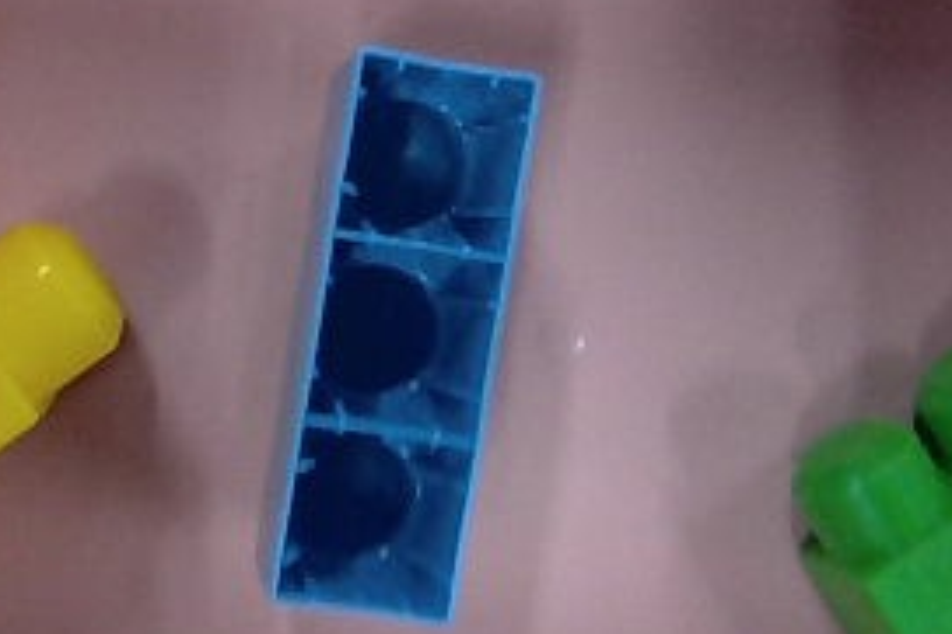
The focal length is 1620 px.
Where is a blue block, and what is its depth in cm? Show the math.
Position in the image: (432, 155)
Endpoints: (359, 608), (447, 65)
Apparent span = sqrt((447 - 359)^2 + (608 - 65)^2) = 550 px
Physical span: about 9.5 cm
Depth = focal length * physical span / apparent span = 1620 * 9.5 / 550 = 28.0 cm
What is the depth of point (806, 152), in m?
0.340
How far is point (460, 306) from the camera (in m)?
0.284
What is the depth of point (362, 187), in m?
0.290
